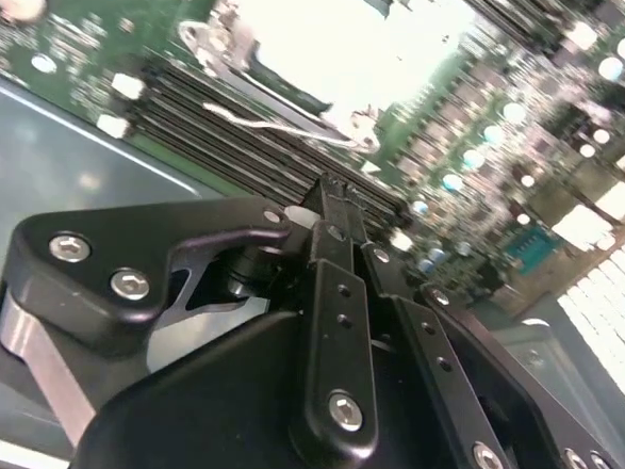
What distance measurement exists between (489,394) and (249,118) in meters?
0.15

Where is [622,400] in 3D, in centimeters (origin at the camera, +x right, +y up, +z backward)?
(12.1, -6.5, -16.7)

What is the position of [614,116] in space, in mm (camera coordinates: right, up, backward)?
(142, 55, -198)

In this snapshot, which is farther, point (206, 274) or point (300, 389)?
point (206, 274)

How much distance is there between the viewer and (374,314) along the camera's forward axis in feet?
0.34

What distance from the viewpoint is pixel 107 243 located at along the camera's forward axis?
7.4 centimetres

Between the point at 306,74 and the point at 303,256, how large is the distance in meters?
0.10

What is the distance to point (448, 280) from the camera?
253mm

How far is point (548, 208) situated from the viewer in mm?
209

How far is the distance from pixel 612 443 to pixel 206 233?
169 millimetres

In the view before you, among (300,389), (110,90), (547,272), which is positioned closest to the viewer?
(300,389)

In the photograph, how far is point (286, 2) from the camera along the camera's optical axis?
6.53 inches

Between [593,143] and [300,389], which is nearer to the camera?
[300,389]

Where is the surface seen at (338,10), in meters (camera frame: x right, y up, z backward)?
(0.010, 0.090, -0.167)

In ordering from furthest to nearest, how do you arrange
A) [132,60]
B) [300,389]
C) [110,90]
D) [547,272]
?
[547,272] → [110,90] → [132,60] → [300,389]

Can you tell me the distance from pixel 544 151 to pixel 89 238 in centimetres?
20.8

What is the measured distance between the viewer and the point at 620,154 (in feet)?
0.65

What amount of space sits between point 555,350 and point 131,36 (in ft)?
0.77

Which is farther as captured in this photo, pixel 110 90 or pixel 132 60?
pixel 110 90

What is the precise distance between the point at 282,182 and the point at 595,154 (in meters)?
0.15

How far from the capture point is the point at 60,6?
0.567 ft

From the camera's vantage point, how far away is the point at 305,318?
8.4 centimetres

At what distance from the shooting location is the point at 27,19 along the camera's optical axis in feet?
0.56
